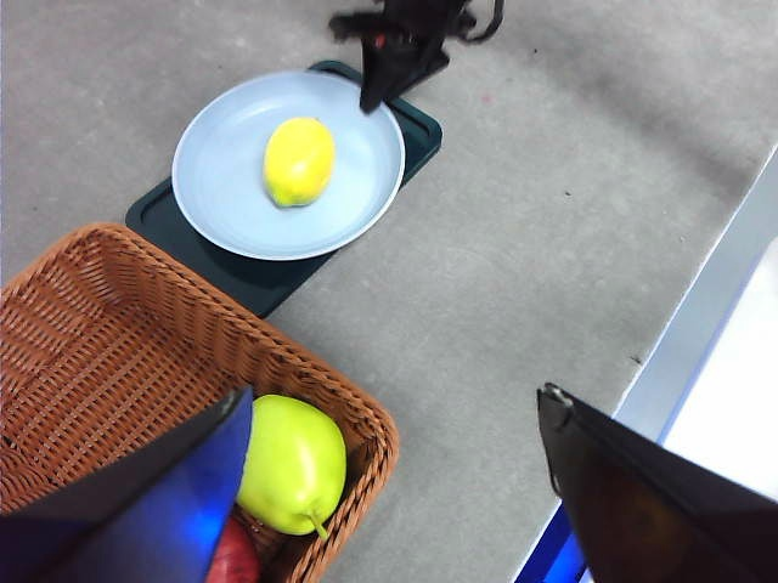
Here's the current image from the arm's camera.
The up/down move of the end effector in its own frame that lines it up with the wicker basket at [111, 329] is 106 millimetres down.
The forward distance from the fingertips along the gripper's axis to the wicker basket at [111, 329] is 278 millimetres.
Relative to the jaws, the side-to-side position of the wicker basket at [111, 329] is 223 millimetres left.
